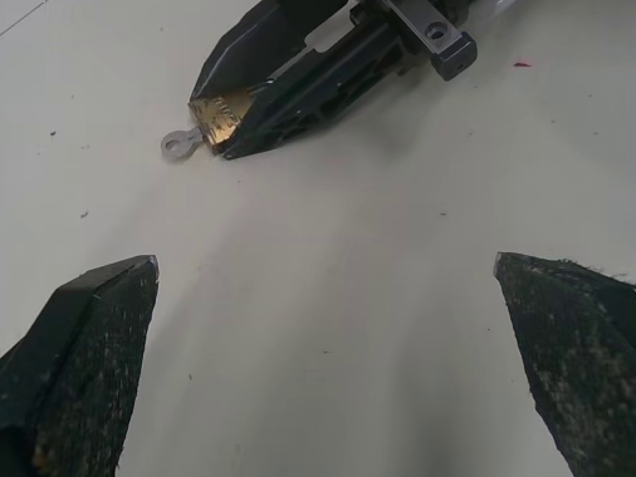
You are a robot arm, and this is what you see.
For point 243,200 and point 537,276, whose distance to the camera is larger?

Point 243,200.

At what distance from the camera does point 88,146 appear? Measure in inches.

About 7.8 inches.

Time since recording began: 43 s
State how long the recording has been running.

43 seconds

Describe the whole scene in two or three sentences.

A black two-fingered gripper reaches in from the top of the picture, holding a small brass-coloured block with a grey ring-shaped tab sticking out of it. Below is a plain pale surface dotted with small dark specks and a red fleck. Two dark, worn fingertips, probably those of the gripper carrying the camera, show at the lower left and lower right.

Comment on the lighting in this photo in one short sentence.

The lighting is soft and rather dim, with faint, blurry shadows on the pale surface.

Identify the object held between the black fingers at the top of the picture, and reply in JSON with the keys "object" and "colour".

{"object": "small metallic-looking block with a ring-shaped tab", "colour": "brass or gold, with a grey tab"}

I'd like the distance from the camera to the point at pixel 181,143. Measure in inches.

About 7.7 inches.

